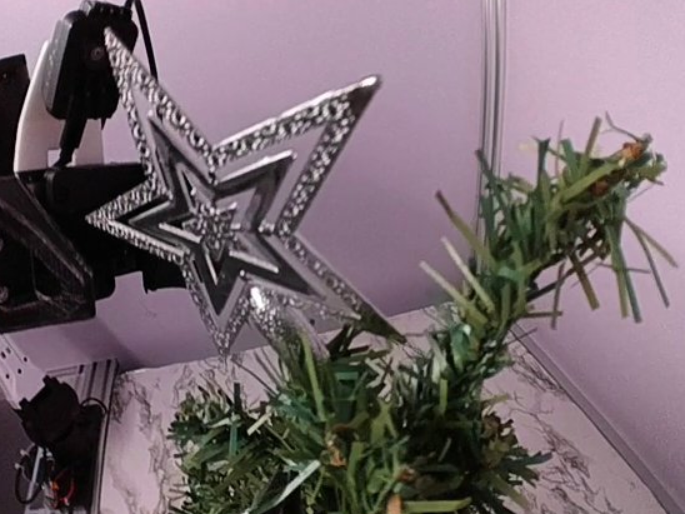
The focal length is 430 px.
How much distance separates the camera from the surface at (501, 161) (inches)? Roughly 28.7 inches
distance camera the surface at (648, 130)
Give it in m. Roughly 0.415 meters
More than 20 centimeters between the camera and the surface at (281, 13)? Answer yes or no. Yes
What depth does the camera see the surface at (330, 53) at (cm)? Roughly 59.3 centimeters
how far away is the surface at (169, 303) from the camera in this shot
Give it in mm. Roughly 714 millimeters
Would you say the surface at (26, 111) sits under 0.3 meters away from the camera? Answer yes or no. Yes
